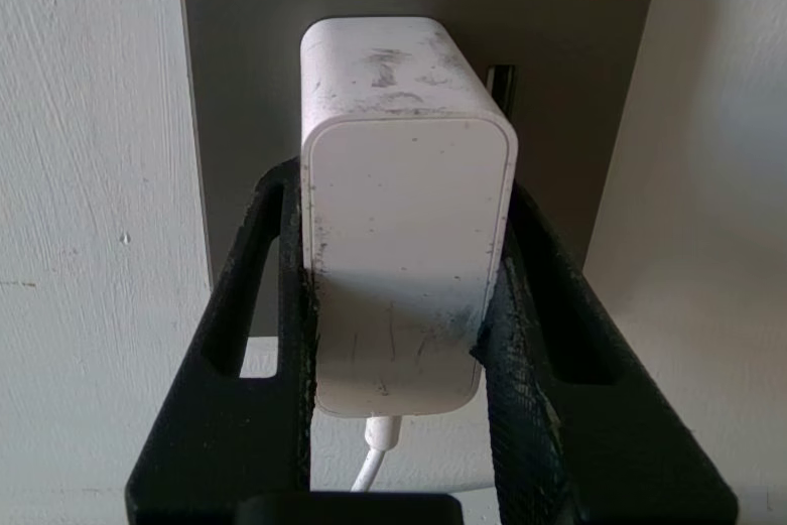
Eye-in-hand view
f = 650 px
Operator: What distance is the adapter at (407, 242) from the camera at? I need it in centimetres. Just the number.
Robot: 9.8
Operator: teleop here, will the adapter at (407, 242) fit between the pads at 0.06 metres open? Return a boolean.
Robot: True
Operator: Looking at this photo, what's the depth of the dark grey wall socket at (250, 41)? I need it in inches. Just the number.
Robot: 4.9
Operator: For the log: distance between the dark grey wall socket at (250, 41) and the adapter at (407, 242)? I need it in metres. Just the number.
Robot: 0.053
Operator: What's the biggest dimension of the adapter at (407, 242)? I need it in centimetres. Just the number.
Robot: 7.3
